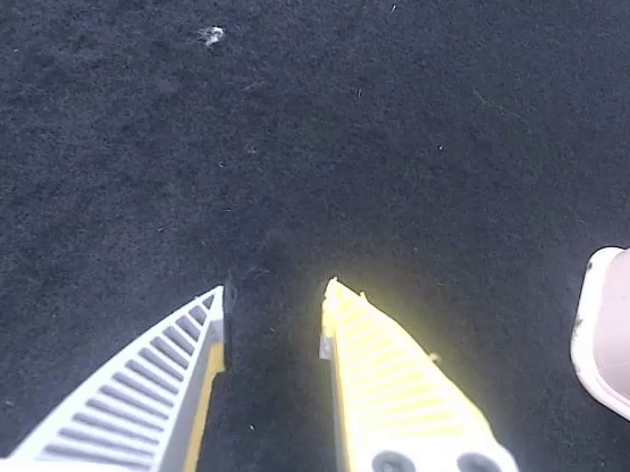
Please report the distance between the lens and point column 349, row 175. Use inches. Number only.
8.0
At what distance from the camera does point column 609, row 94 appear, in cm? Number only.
27.1
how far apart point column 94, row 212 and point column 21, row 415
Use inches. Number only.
2.5
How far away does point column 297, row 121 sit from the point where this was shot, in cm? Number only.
20.3
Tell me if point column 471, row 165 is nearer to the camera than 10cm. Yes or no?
No.
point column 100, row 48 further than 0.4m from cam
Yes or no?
No.
